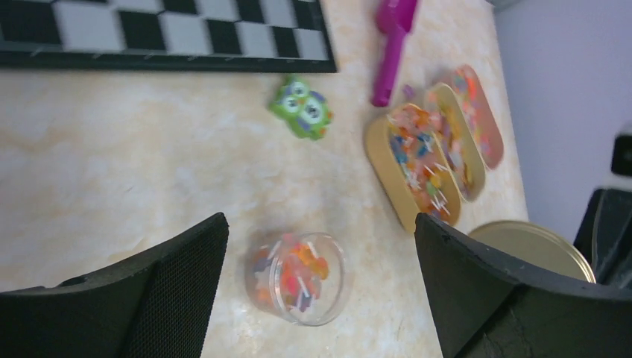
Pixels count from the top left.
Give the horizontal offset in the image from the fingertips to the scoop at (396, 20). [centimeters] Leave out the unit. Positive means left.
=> -10.6
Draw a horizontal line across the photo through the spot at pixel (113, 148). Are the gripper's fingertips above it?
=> No.
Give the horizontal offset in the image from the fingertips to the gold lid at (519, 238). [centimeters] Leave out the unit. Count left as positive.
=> -12.8
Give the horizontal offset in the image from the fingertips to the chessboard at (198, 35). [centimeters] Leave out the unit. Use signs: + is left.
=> 11.3
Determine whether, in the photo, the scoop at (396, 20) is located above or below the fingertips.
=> Above.
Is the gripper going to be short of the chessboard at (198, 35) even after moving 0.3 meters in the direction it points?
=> No.
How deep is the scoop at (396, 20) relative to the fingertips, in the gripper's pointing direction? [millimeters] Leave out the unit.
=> 386
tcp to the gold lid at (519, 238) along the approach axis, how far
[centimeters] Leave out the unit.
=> 2.3
